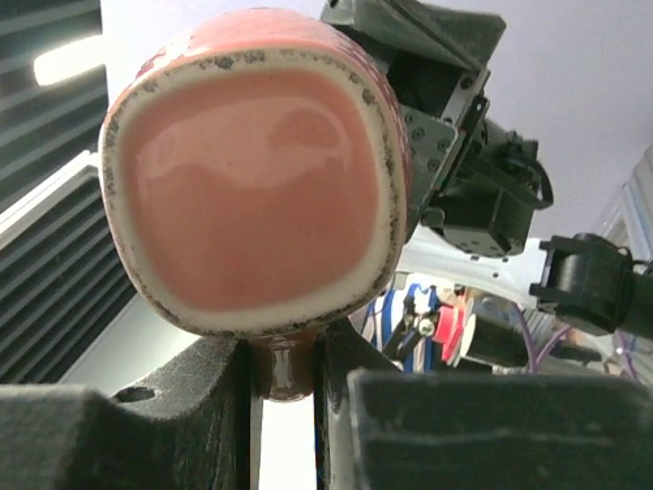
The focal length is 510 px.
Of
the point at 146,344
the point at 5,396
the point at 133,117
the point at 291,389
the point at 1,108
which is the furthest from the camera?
the point at 146,344

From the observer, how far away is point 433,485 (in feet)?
0.106

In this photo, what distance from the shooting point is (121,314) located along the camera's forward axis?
380.4 centimetres

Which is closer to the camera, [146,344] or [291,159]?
[291,159]

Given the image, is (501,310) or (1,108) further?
(1,108)

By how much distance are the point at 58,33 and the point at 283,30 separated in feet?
11.393

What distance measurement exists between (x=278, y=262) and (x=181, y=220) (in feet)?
0.050

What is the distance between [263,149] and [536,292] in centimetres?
51.0

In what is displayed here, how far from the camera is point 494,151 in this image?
0.307m

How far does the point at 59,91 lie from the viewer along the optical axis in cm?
314.9

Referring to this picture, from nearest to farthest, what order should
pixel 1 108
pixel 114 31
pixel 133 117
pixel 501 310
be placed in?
pixel 133 117 < pixel 114 31 < pixel 501 310 < pixel 1 108

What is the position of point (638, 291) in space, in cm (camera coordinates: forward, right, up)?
(50.2, 30.3, -4.5)

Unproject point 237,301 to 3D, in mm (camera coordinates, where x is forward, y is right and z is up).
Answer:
(79, -14, -9)

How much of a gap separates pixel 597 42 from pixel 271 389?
2.310 feet

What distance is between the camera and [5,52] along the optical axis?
2629 millimetres

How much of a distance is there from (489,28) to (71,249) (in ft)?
12.545

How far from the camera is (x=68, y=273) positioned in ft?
11.822

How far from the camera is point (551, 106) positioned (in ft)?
2.326

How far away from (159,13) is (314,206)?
0.838 m

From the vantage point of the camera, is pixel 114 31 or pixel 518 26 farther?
pixel 114 31

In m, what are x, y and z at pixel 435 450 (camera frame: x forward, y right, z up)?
(0.033, 0.007, -0.013)

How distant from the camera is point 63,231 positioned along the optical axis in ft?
11.397

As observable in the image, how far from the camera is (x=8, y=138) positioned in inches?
110.80
